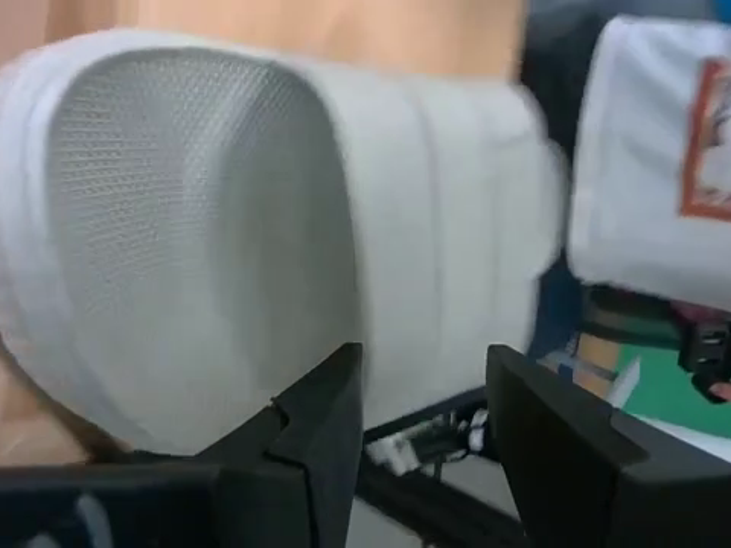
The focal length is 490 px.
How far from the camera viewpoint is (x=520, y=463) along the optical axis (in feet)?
0.278

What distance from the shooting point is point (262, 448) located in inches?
2.42

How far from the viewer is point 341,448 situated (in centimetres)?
7.8

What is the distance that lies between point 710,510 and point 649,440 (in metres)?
0.021

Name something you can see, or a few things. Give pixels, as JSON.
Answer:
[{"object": "slide", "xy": [180, 229]}]

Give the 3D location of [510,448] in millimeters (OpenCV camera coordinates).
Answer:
(27, 32, 89)

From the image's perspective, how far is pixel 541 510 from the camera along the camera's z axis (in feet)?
0.253

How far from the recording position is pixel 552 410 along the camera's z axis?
2.86 inches

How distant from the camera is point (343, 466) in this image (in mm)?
80

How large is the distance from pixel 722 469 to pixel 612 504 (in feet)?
0.042

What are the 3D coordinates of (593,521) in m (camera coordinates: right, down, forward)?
(0.029, 0.032, 0.062)

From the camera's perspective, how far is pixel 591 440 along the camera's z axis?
0.205ft

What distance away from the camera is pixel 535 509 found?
0.079 meters

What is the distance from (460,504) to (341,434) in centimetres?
24.4
